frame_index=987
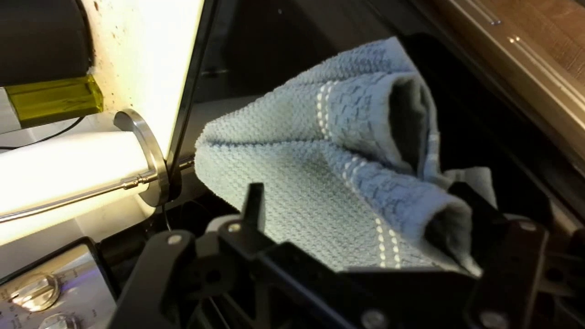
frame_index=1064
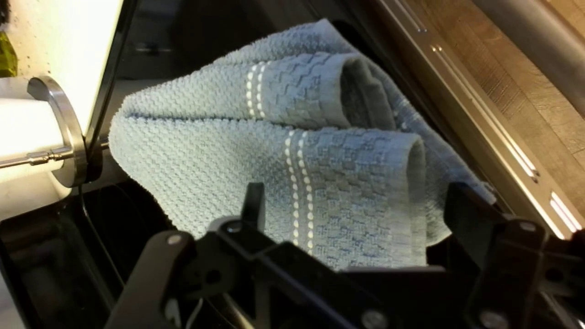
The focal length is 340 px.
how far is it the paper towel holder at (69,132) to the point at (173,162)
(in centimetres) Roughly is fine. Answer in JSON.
{"value_cm": 32}
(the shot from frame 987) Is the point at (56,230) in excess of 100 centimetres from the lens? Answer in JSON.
{"value": false}
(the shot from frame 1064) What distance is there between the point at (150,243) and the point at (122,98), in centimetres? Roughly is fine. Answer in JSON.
{"value_cm": 30}
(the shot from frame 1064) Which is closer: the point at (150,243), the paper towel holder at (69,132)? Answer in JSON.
{"value": "point at (150,243)"}
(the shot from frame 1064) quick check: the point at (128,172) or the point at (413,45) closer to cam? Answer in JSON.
{"value": "point at (413,45)"}
